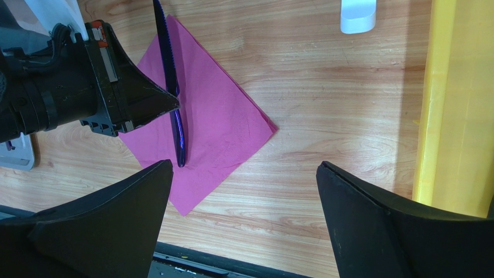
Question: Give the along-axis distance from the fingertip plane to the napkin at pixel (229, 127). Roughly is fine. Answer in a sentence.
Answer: The forward offset of the napkin at pixel (229, 127) from the gripper's fingertips along the gripper's axis is 13 cm.

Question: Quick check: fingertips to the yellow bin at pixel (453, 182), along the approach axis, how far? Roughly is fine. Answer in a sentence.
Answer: The along-axis distance from the fingertips to the yellow bin at pixel (453, 182) works out to 4 cm.

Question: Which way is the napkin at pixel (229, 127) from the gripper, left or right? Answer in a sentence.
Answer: The napkin at pixel (229, 127) is positioned to the gripper's left.

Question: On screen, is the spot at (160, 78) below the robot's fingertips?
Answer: No.

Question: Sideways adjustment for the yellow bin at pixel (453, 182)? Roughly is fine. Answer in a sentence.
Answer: The left-right offset of the yellow bin at pixel (453, 182) with respect to the end effector is 20 cm to the right.

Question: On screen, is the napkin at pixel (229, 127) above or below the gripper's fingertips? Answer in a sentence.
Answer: In the photo, the napkin at pixel (229, 127) is above the gripper's fingertips.

